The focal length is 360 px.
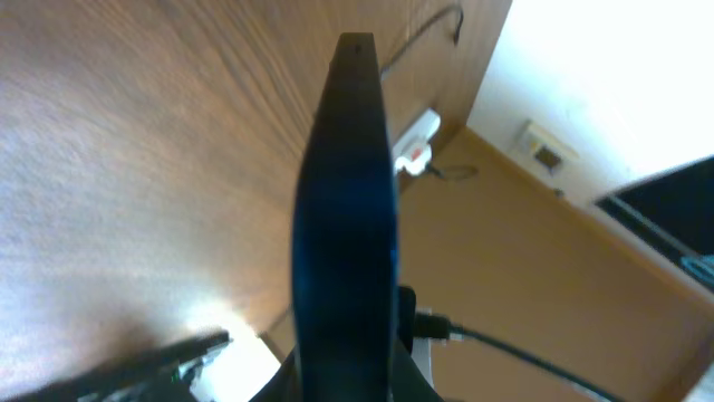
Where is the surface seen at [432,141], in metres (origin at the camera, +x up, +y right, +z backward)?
(0.143, 0.175, -0.856)

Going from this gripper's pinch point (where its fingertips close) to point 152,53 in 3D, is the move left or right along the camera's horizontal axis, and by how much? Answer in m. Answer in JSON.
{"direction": "left", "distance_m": 0.104}

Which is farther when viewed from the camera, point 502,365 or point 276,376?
point 502,365

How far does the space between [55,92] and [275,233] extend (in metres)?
0.341

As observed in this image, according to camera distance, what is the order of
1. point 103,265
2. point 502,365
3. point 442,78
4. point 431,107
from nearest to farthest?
point 103,265 < point 442,78 < point 431,107 < point 502,365

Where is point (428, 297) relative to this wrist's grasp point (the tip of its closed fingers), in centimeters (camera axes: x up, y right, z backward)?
(-21.8, 18.7, -85.7)

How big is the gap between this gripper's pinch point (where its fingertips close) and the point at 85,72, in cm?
17.1

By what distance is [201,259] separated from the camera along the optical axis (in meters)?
0.380

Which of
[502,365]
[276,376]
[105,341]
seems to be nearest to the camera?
[276,376]

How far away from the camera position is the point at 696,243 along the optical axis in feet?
2.660

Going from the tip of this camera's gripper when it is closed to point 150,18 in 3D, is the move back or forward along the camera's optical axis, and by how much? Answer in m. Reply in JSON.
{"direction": "forward", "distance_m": 0.076}

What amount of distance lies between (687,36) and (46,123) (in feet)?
2.023

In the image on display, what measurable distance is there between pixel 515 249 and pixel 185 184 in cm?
88.7

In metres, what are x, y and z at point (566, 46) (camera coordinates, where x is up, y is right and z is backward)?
(0.245, 0.329, -0.566)

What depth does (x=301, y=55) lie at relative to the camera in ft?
0.902

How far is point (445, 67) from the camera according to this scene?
1.806 ft

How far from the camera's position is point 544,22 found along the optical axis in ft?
1.838

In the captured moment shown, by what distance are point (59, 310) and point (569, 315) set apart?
1.005 metres

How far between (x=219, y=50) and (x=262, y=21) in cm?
3.4

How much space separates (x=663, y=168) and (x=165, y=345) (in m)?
0.836

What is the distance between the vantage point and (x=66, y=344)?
0.986 feet

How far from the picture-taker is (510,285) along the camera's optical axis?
0.935 m

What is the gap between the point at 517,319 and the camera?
0.911 m

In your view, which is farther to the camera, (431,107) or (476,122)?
(476,122)

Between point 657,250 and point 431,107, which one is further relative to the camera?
point 657,250

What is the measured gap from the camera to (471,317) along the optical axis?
924 millimetres

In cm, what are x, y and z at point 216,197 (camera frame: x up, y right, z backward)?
(0.4, -12.5, -32.0)
